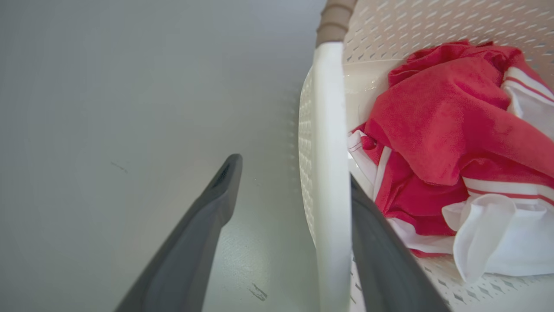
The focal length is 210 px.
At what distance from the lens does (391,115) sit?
0.550ft

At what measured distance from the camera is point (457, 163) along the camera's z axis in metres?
0.160

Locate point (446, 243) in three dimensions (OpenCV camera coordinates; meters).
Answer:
(0.149, 0.083, 0.179)

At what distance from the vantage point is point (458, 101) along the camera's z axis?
14.5 cm

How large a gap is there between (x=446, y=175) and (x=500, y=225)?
0.142ft

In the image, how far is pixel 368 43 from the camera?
0.557 ft

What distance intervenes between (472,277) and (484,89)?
0.445ft

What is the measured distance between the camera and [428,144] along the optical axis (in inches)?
5.86

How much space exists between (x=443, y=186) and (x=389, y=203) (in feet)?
0.151

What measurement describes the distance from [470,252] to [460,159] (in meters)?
0.068

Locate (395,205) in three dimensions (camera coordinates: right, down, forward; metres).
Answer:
(0.110, 0.052, 0.193)

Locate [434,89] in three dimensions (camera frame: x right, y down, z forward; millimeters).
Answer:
(115, -43, 151)

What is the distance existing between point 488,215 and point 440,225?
5.5 cm

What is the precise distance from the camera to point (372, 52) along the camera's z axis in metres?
0.180

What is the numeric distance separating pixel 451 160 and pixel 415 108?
0.047 metres

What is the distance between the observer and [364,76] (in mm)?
199

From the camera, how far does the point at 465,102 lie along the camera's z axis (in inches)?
5.66

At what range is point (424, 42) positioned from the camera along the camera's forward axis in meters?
0.174
